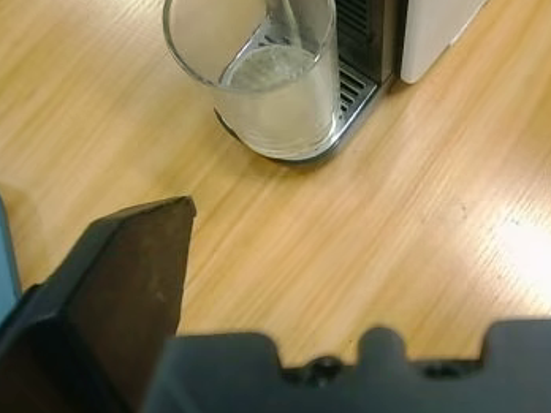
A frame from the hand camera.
Please give distance of pixel 322,152 from pixel 539,378. Answer in cm.
Answer:
23.3 cm
How much distance separates the camera from pixel 219,230, in cm?
Answer:
29.9 cm
Which one is farther, camera-wise: pixel 539,378 or pixel 322,152?
Answer:
Pixel 322,152
What's the z-distance of pixel 339,246 from the camera, in cm?
Answer:
28.2 cm
Find the distance between pixel 548,5 and the camera. Answer in cm.
Answer:
30.1 cm
